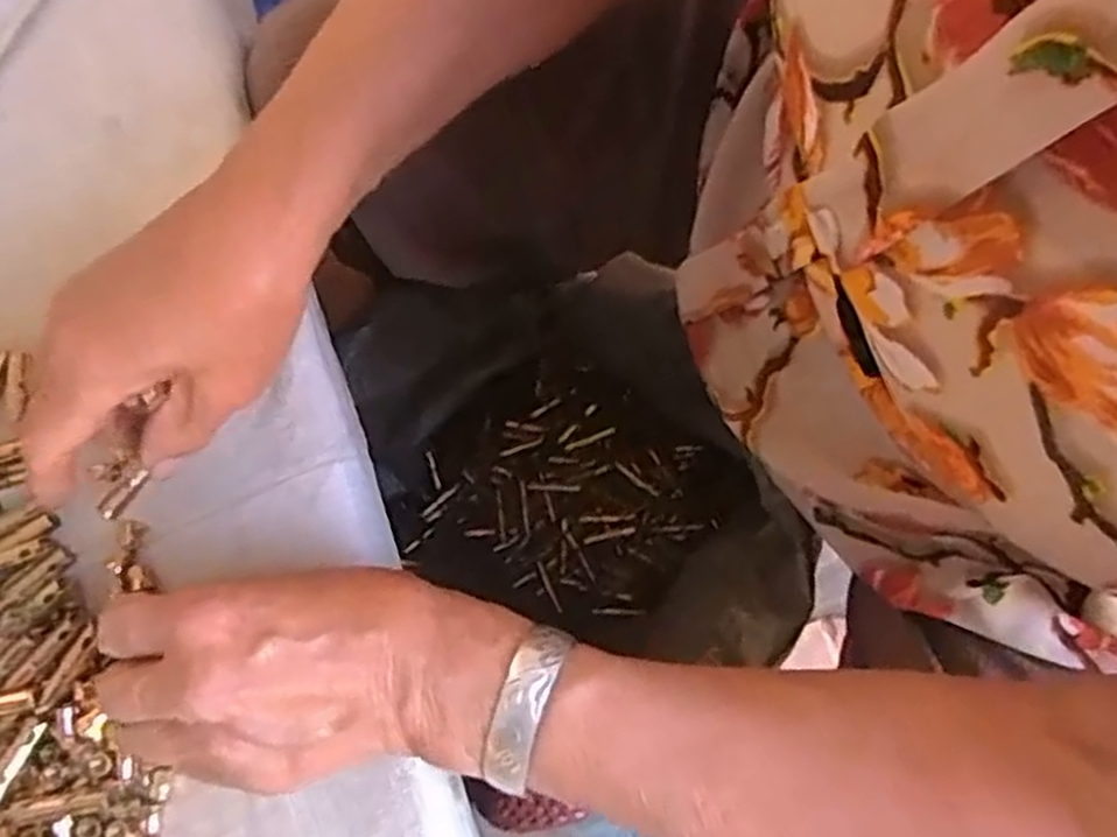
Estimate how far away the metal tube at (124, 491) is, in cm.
34.9
